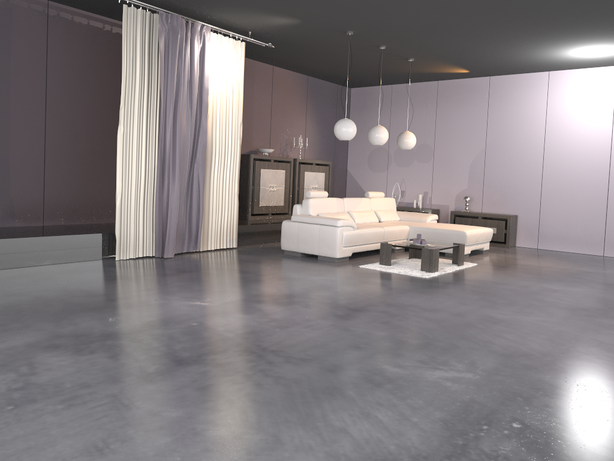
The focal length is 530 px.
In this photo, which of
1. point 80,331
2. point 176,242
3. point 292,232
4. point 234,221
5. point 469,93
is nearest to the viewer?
point 80,331

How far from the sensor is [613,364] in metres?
3.15

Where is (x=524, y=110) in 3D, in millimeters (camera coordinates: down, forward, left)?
(-1615, 9185, -3759)

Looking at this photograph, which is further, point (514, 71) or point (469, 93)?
point (469, 93)

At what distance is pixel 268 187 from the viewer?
8981 millimetres

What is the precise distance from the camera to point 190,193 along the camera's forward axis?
669 centimetres

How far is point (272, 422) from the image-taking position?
220 centimetres

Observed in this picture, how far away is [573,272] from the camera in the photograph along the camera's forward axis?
21.8 ft

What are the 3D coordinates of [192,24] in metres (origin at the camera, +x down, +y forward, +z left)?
(-2.18, 6.45, 1.39)

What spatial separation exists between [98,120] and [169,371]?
506cm

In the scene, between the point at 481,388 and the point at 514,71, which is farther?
the point at 514,71

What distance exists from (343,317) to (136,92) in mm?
3719

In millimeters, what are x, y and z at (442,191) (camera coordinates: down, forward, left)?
(-237, 10125, -2589)

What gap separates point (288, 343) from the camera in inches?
129

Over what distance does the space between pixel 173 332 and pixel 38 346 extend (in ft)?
2.52

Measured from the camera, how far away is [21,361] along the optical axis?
2.77 m

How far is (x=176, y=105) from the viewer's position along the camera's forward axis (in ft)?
20.7

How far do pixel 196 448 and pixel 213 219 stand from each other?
521 cm

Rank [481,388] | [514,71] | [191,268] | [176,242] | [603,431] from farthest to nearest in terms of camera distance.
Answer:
[514,71] > [176,242] > [191,268] > [481,388] > [603,431]

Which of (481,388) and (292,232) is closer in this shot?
(481,388)

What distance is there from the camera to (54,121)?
6.49 metres

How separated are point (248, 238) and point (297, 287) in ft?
9.83

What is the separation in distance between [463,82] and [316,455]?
29.5 ft
